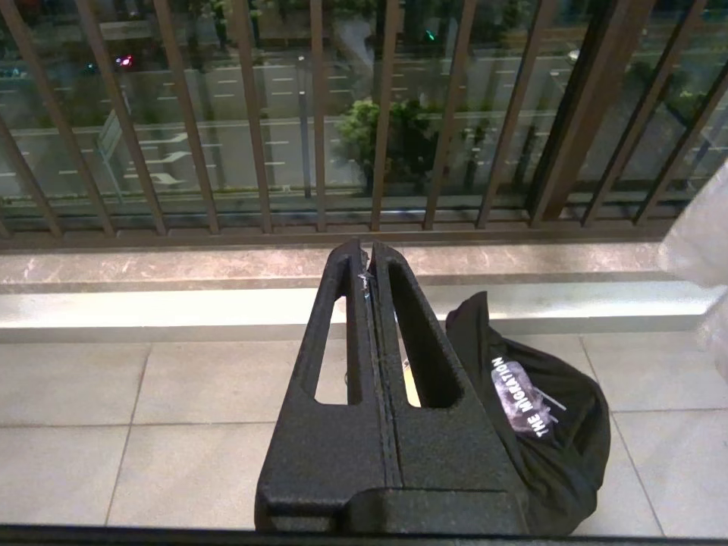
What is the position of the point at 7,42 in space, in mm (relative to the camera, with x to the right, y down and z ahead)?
(-626, -407, 811)

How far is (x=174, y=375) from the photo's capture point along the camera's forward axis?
125.7 centimetres

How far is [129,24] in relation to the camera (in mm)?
810

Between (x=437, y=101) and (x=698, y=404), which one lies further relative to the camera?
(x=698, y=404)

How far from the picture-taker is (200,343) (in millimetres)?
1322

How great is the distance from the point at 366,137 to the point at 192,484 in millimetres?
865

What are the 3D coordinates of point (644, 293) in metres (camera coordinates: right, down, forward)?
(0.726, 0.052, 1.338)

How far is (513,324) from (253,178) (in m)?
0.793

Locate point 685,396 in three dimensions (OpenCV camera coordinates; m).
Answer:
(0.817, 0.316, 1.316)

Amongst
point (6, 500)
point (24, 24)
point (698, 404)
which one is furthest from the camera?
point (698, 404)

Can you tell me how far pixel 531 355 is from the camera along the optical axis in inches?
37.79

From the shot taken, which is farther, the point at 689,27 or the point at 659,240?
the point at 659,240

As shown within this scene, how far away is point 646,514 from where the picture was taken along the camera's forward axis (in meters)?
1.115

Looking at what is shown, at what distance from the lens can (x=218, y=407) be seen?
3.973 feet

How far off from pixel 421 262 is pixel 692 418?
0.785 m

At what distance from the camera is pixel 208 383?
125.2 centimetres

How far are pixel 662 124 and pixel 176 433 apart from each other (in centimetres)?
129.3

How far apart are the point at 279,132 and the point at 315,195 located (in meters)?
0.176

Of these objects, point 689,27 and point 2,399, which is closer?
point 689,27

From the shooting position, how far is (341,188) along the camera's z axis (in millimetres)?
1137

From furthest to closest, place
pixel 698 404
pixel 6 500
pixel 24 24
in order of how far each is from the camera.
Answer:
pixel 698 404
pixel 6 500
pixel 24 24

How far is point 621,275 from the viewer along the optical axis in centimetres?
122.9

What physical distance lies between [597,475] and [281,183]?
82.3 centimetres
